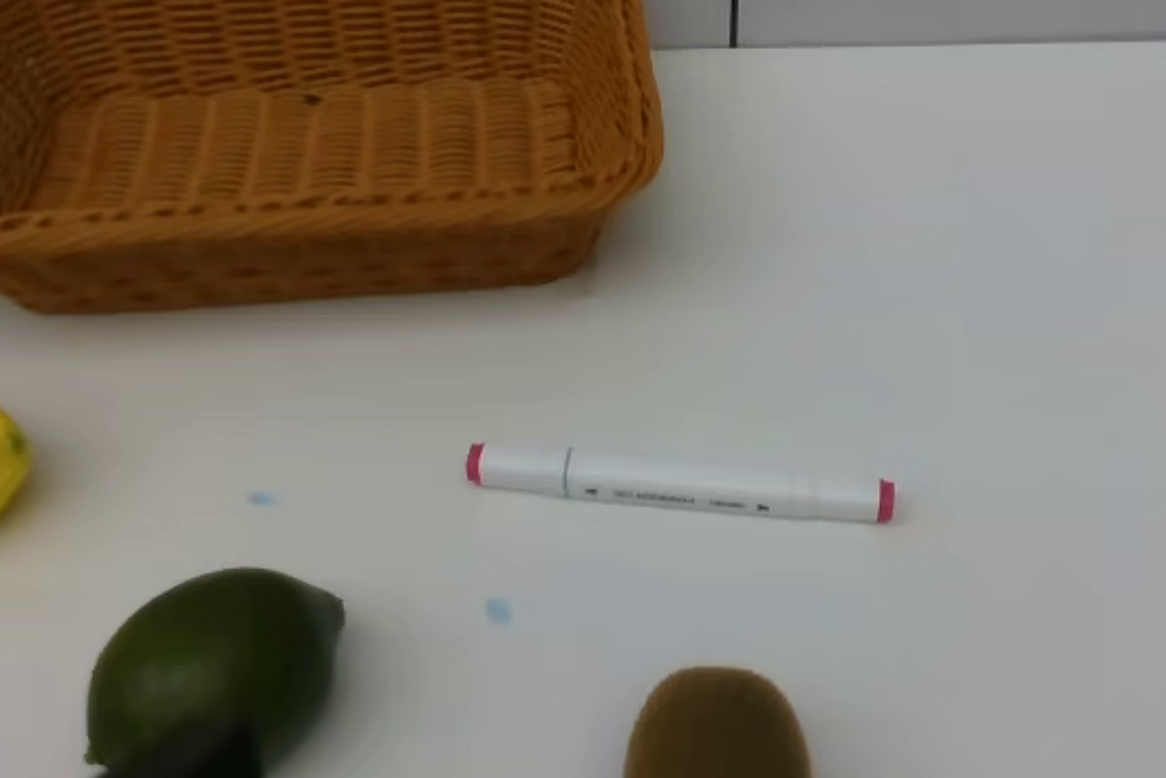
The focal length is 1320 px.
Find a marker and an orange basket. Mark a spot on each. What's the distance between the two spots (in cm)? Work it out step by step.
Marker: pixel (552, 472), depth ≈ 47.7 cm
Orange basket: pixel (325, 122), depth ≈ 62.0 cm
Difference across the image ≈ 19.8 cm
Depth difference = 62.0 - 47.7 = 14.3 cm
Total distance = sqrt(difference across the image^2 + depth difference^2) = sqrt(19.8^2 + 14.3^2) = 24.4 cm
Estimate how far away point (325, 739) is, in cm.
41.3
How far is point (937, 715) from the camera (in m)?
0.423
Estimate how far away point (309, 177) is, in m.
0.592
